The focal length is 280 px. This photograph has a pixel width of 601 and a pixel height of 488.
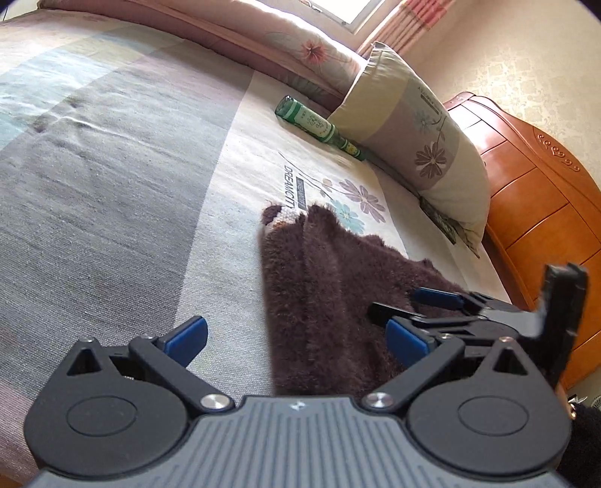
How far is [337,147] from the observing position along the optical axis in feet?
1.980

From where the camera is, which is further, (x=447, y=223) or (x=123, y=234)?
(x=447, y=223)

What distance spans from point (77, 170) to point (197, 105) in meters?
0.245

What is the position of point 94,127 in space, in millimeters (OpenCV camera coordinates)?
(-226, -138, 225)

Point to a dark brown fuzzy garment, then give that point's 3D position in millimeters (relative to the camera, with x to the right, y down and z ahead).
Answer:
[322, 285], at (20, 27, 218)

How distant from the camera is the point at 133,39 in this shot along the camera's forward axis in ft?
1.402

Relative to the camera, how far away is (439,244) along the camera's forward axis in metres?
0.613

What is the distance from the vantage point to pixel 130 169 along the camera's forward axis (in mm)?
226

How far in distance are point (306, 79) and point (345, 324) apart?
30.30 inches

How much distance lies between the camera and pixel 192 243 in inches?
8.75

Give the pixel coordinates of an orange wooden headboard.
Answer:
[541, 195]

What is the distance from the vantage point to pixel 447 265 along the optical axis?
1.828 feet

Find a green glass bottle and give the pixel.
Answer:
(319, 125)

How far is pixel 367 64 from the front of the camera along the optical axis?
0.621 m

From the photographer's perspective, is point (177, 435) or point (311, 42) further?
point (311, 42)

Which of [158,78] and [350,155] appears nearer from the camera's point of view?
[158,78]

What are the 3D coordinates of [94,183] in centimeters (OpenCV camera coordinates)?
(-17.9, -6.0, 19.3)

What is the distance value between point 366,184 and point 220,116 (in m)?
0.323

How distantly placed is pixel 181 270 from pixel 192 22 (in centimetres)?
79.2

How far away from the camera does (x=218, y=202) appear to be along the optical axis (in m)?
0.269

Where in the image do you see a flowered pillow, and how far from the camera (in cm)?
(420,142), 63.9 cm
